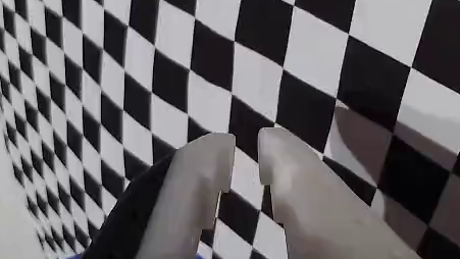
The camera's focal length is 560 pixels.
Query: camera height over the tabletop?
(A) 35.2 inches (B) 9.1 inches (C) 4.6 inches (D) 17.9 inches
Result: (C) 4.6 inches
